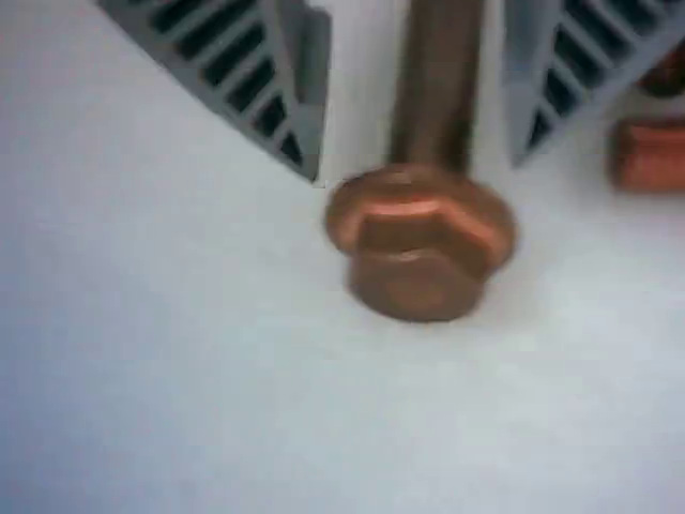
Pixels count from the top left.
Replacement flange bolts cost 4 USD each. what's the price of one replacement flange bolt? One replacement flange bolt costs 4 USD.
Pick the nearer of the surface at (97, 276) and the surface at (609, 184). The surface at (609, 184)
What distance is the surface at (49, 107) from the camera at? 136 millimetres
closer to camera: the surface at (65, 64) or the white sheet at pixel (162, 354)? The surface at (65, 64)
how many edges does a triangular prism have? 9 edges
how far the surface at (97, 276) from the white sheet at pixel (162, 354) 34 millimetres
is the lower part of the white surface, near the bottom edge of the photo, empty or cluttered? empty
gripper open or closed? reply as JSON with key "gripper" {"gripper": "open"}
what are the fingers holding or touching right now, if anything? Nothing that I can see, there's a gap between each finger and the copper-coloured bolt.
